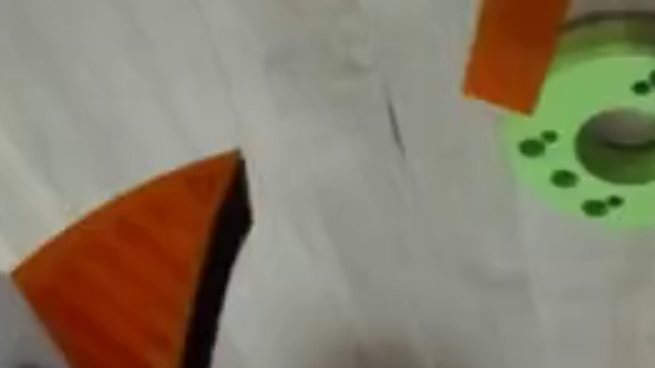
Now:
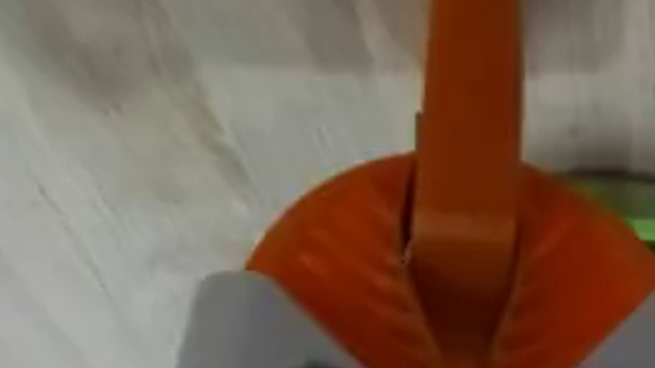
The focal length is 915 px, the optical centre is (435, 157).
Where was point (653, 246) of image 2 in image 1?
out of view
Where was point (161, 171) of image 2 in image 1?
out of view
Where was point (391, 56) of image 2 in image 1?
out of view
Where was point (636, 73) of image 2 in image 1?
out of view
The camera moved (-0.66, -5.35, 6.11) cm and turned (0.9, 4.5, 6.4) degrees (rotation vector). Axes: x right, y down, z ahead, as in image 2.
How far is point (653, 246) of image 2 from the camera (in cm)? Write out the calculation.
Same point in image 1: out of view, so can't triangulate
Estimated depth ≈ 24.5 cm
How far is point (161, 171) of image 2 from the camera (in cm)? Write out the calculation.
Same point in image 1: out of view, so can't triangulate
Estimated depth ≈ 26.0 cm
